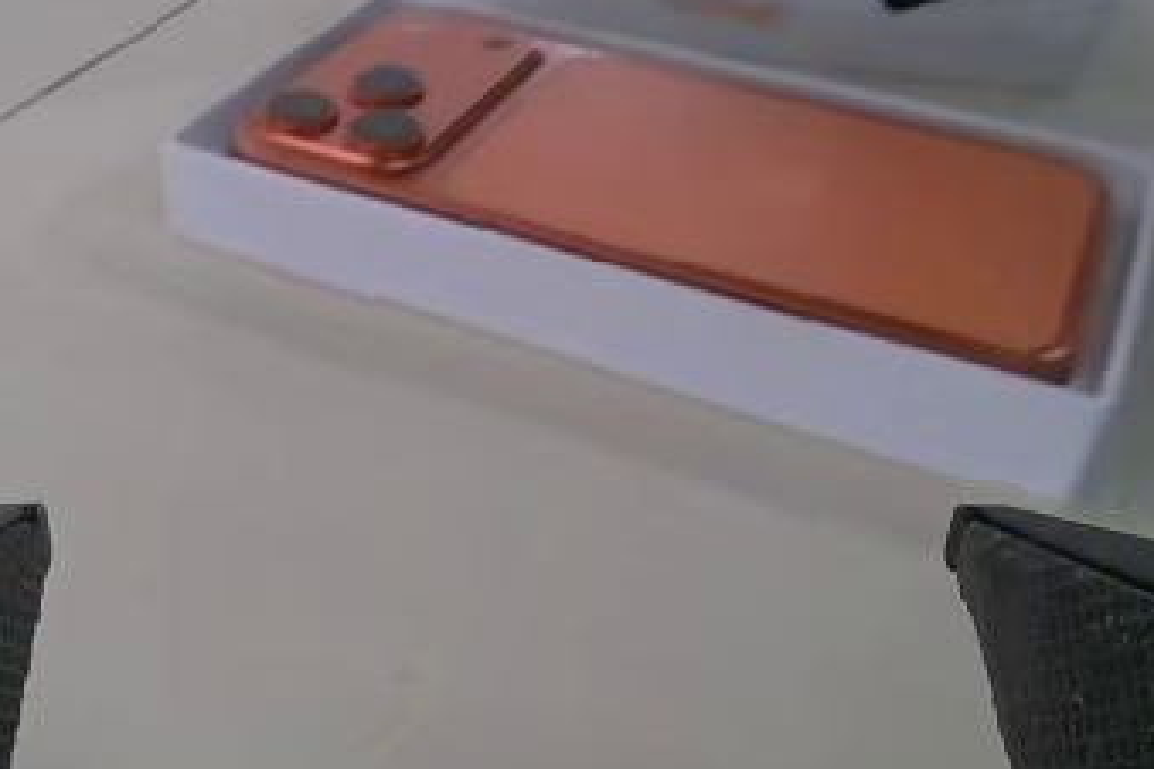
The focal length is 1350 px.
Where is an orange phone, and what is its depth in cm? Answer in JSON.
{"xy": [944, 239], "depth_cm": 23.7}
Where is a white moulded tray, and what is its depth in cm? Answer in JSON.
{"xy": [893, 399], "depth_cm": 21.7}
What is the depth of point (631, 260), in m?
0.236
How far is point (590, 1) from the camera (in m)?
0.350
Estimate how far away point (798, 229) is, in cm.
24.1
